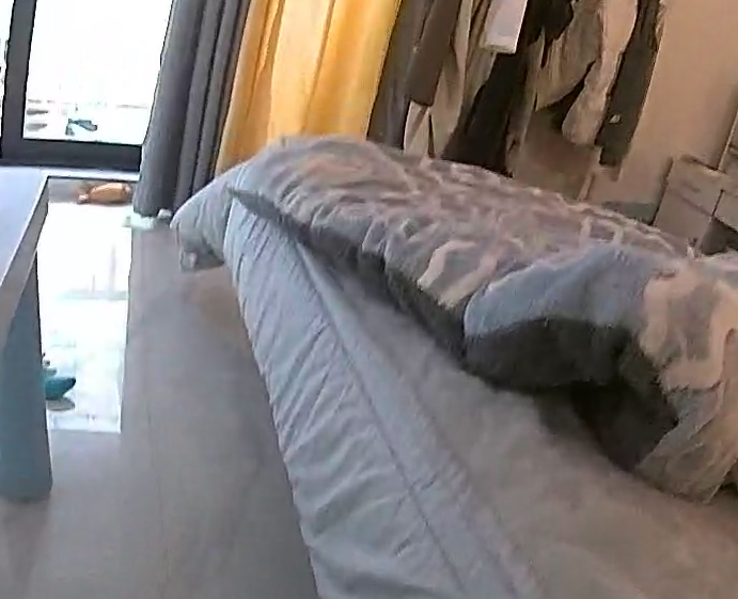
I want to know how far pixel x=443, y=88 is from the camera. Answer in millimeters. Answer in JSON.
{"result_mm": 1810}
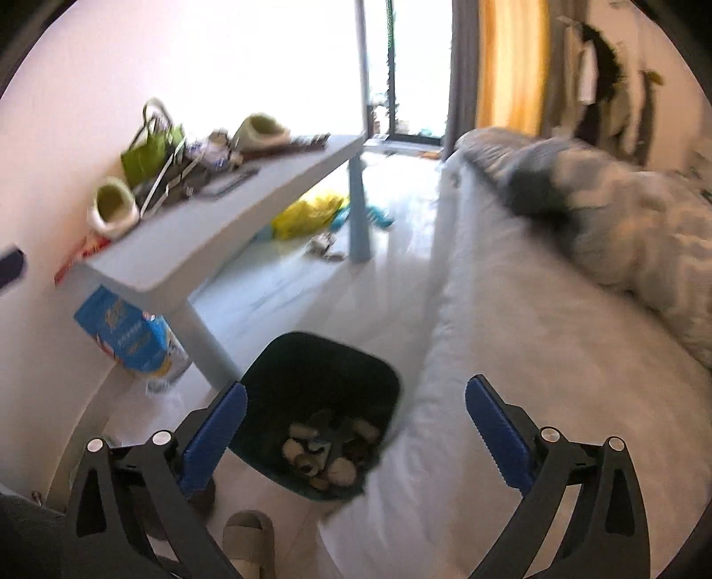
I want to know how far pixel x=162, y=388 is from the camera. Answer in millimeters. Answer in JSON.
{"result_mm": 624}
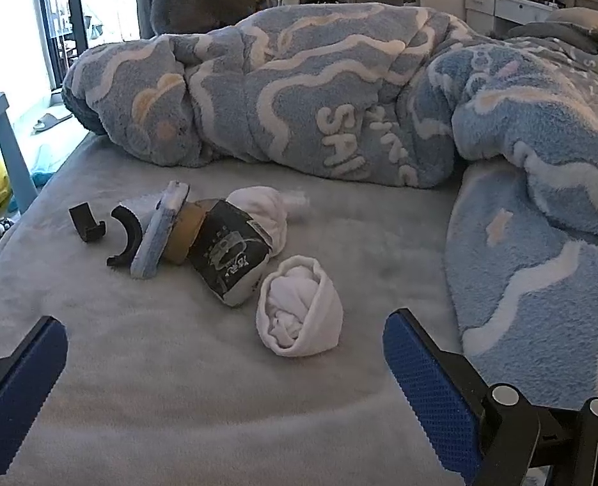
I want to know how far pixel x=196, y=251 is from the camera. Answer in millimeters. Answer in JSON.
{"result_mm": 304}
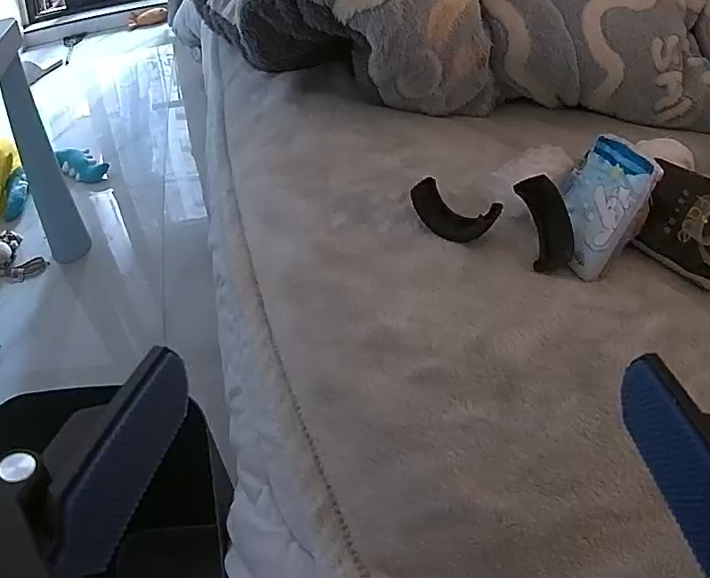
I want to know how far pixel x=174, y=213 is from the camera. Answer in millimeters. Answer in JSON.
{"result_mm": 1045}
